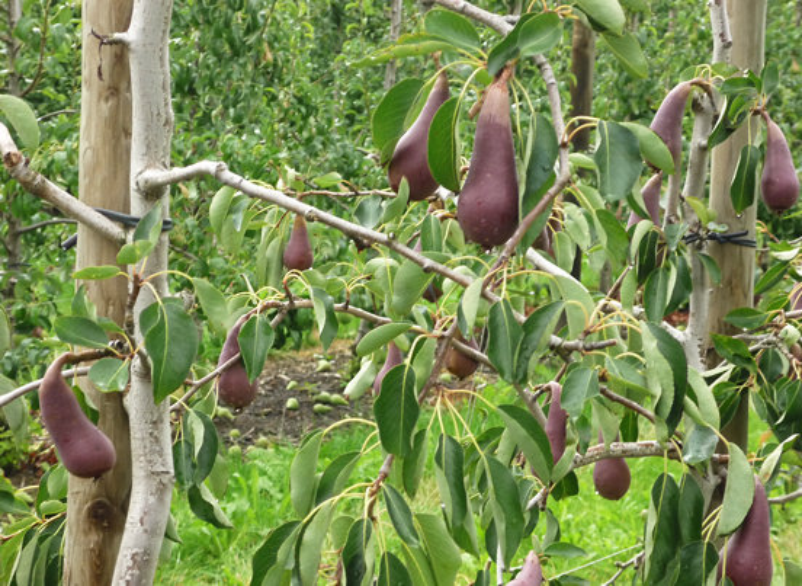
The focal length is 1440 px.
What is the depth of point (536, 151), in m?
0.995
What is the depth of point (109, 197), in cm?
116.7
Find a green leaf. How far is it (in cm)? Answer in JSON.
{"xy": [538, 175], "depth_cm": 99.3}
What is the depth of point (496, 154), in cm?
99.7
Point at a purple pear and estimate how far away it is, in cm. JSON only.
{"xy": [491, 175], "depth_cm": 99.7}
